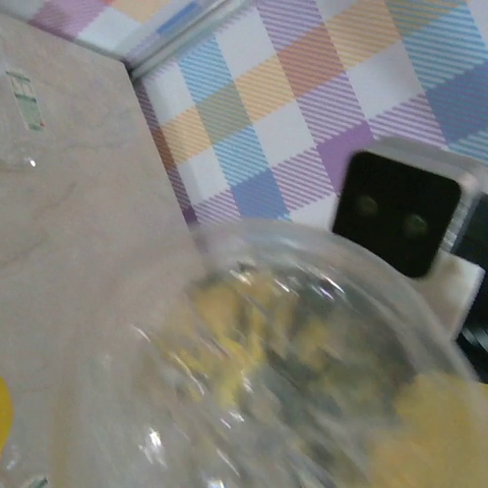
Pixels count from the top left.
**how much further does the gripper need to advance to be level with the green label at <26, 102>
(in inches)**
Roughly 14.7 in.

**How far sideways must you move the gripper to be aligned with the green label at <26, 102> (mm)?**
Roughly 187 mm left.

